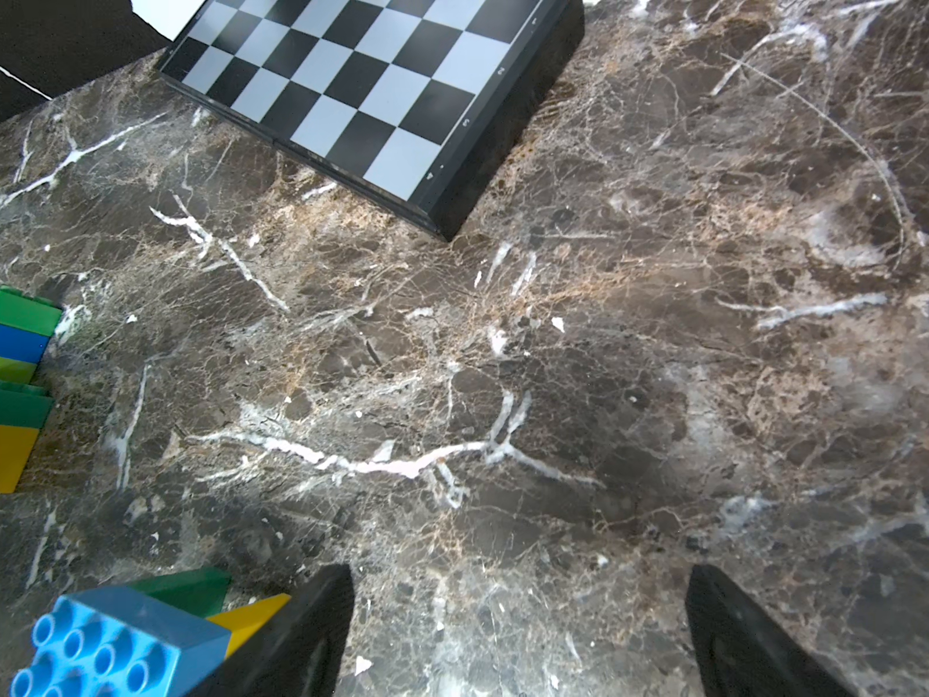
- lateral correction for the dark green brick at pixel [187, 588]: left
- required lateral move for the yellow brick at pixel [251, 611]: left
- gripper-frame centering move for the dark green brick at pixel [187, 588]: left 15.0 cm; down 7.9 cm
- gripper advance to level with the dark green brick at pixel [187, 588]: 5.2 cm
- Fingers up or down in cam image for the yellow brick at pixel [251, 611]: down
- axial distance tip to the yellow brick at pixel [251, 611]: 4.3 cm
